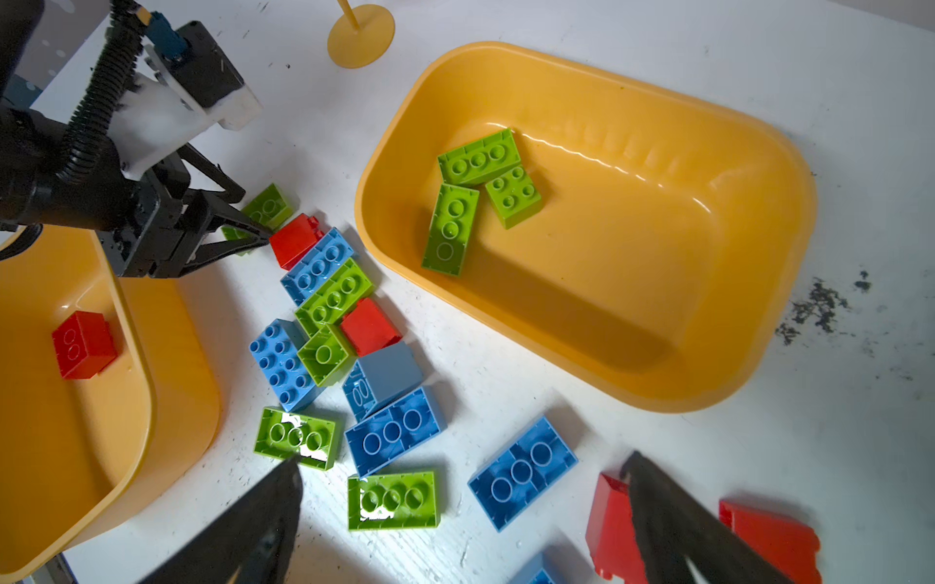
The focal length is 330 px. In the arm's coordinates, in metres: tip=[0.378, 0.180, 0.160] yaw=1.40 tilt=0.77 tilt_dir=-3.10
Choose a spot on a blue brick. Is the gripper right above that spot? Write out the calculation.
Blue brick: at (537, 459)
Spot straight below the gripper: (504, 423)
Gap right in the picture ≈ 0.021 m
Gap up in the picture ≈ -0.018 m
Picture right, in the arm's axes = (cos(yaw), sin(yaw)) = (cos(1.40), sin(1.40)) = (0.170, 0.985)
Picture up, in the arm's axes = (-sin(yaw), cos(yaw)) = (-0.985, 0.170)
Move = gap right × picture right + gap up × picture up = 0.021 × (0.170, 0.985) + (-0.018) × (-0.985, 0.170) = (0.021, 0.018) m
Target = tip + move = (0.378, 0.180) + (0.021, 0.018) = (0.399, 0.198) m
Length of the move = √(0.021² + 0.018²) = 0.028 m
Lined up (within 0.02 m)? 0.028 ≥ 0.02, so no
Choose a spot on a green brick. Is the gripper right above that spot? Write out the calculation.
Green brick: at (391, 501)
Spot straight below the gripper: (504, 423)
Gap right in the picture ≈ -0.079 m
Gap up in the picture ≈ -0.047 m
Picture right, in the arm's axes = (cos(yaw), sin(yaw)) = (cos(1.40), sin(1.40)) = (0.170, 0.985)
Picture up, in the arm's axes = (-sin(yaw), cos(yaw)) = (-0.985, 0.170)
Move = gap right × picture right + gap up × picture up = -0.079 × (0.170, 0.985) + (-0.047) × (-0.985, 0.170) = (0.033, -0.086) m
Target = tip + move = (0.378, 0.180) + (0.033, -0.086) = (0.411, 0.094) m
Length of the move = √(0.033² + (-0.086)²) = 0.092 m
Lined up (within 0.02 m)? 0.092 ≥ 0.02, so no
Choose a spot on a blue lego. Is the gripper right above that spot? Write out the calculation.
Blue lego: at (384, 375)
Spot straight below the gripper: (504, 423)
Gap right in the picture ≈ -0.078 m
Gap up in the picture ≈ 0.030 m
Picture right, in the arm's axes = (cos(yaw), sin(yaw)) = (cos(1.40), sin(1.40)) = (0.170, 0.985)
Picture up, in the arm's axes = (-sin(yaw), cos(yaw)) = (-0.985, 0.170)
Move = gap right × picture right + gap up × picture up = -0.078 × (0.170, 0.985) + 0.030 × (-0.985, 0.170) = (-0.043, -0.072) m
Target = tip + move = (0.378, 0.180) + (-0.043, -0.072) = (0.335, 0.108) m
Length of the move = √((-0.043)² + (-0.072)²) = 0.084 m
Lined up (within 0.02 m)? 0.084 ≥ 0.02, so no
